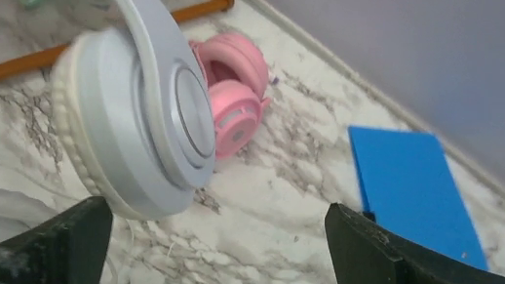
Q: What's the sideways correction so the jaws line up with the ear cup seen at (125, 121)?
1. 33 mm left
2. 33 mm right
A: 1
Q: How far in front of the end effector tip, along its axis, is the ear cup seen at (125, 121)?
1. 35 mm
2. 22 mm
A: 2
